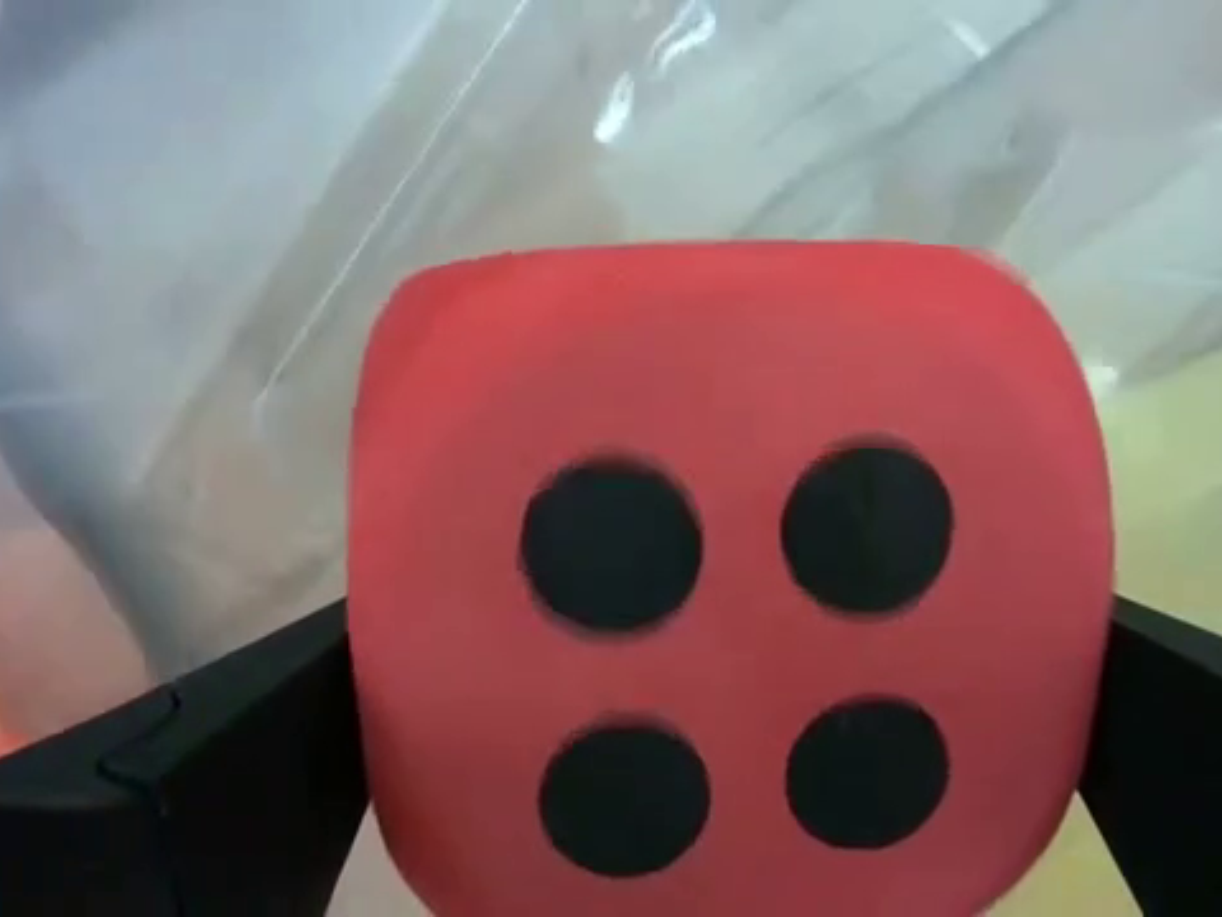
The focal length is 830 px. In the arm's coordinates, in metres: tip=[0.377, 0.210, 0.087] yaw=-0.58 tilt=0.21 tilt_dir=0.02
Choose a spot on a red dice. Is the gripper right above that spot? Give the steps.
Red dice: at (731, 564)
Spot straight below the gripper: (716, 611)
Error right in the image ≈ -0.007 m
Error up in the image ≈ 0.017 m
Image right, in the arm's axes = (cos(yaw), sin(yaw)) = (cos(-0.58), sin(-0.58)) = (0.836, -0.548)
Image up, in the arm's axes = (-sin(yaw), cos(yaw)) = (0.548, 0.836)
Move = error right × image right + error up × image up = -0.007 × (0.836, -0.548) + 0.017 × (0.548, 0.836) = (0.003, 0.018) m
Target = tip + move = (0.377, 0.210) + (0.003, 0.018) = (0.380, 0.228) m
Length of the move = √(0.003² + 0.018²) = 0.018 m
Lined up (within 0.02 m)? 0.018 < 0.02, so yes
